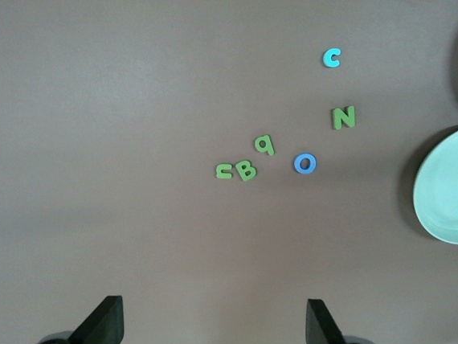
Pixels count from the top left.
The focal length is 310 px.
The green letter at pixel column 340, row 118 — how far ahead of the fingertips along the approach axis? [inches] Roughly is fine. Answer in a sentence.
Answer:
The forward distance from the fingertips along the approach axis to the green letter at pixel column 340, row 118 is 12 inches.
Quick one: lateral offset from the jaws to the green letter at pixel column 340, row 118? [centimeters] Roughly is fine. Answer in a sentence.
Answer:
Centering the tool tip on the green letter at pixel column 340, row 118 calls for a sideways translation of 17 centimeters right.
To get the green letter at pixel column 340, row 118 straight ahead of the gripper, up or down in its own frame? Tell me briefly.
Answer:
Move up.
